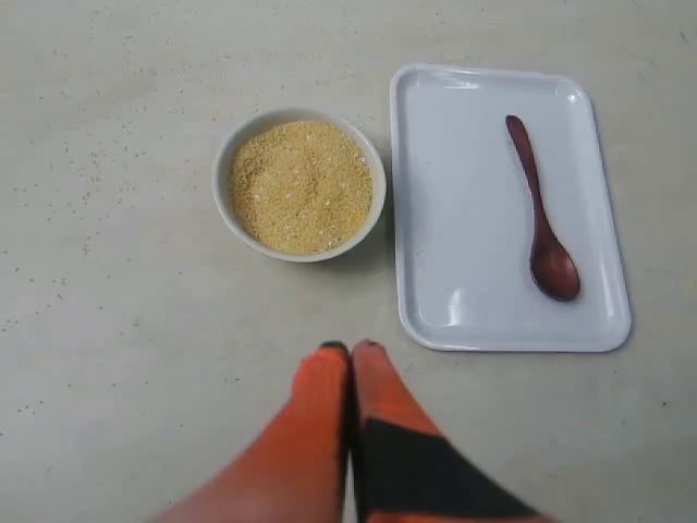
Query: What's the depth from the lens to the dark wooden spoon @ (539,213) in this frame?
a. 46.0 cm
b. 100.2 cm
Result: a. 46.0 cm
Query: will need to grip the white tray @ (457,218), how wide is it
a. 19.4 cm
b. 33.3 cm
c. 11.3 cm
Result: a. 19.4 cm
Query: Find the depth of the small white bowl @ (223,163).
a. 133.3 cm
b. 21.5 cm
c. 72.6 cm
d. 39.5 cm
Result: d. 39.5 cm
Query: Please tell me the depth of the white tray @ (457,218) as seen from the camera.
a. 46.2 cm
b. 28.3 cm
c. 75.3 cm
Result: a. 46.2 cm
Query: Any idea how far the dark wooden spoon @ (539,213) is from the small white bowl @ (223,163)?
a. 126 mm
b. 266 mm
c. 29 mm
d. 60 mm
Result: b. 266 mm
